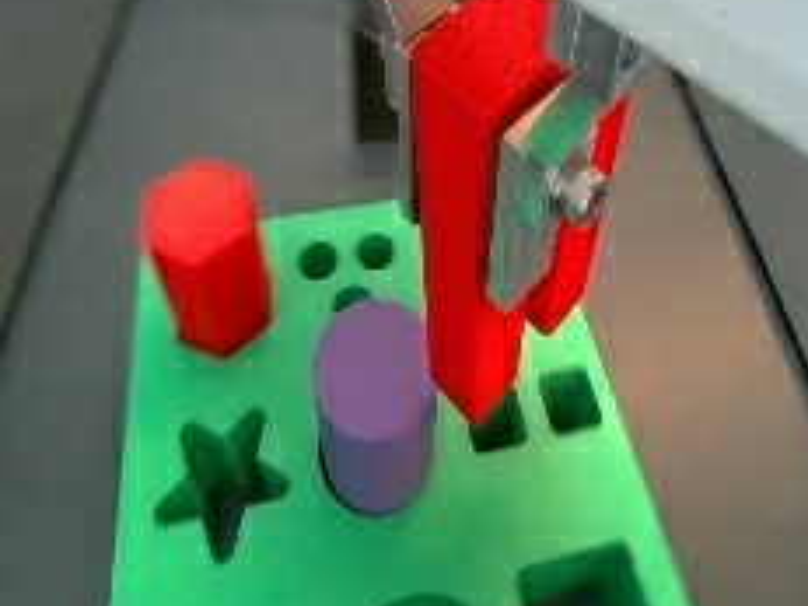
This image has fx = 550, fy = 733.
Counting sideways only, which of the red block located at [201, 222] or the cylinder located at [379, 401] sits farther from the left side of the frame?
1: the cylinder
2: the red block
1
From the viewpoint of someone looking back toward the camera, is the red block located at [201, 222] on their right or left?
1: left
2: right
2
